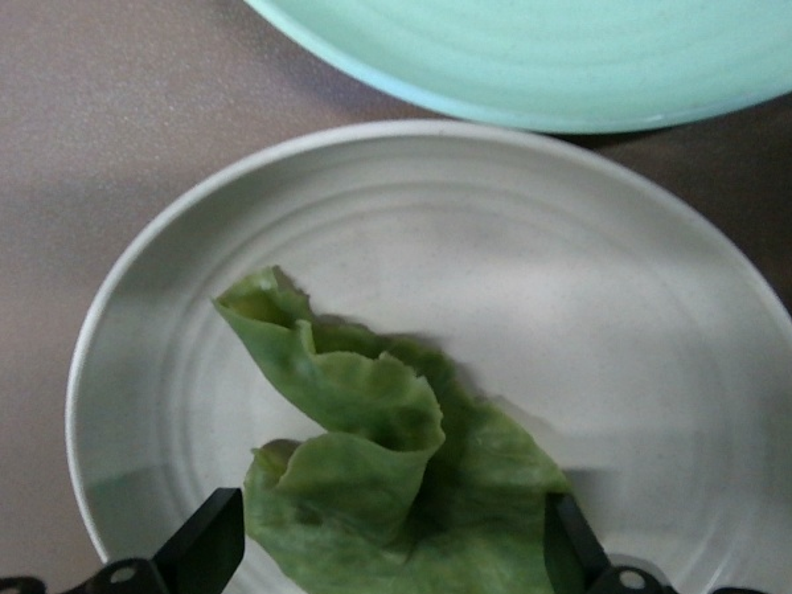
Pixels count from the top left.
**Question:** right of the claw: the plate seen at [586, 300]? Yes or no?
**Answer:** yes

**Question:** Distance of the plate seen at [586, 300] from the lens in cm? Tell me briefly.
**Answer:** Depth: 13 centimetres.

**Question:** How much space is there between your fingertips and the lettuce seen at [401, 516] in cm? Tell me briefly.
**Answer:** It measures 2 centimetres.

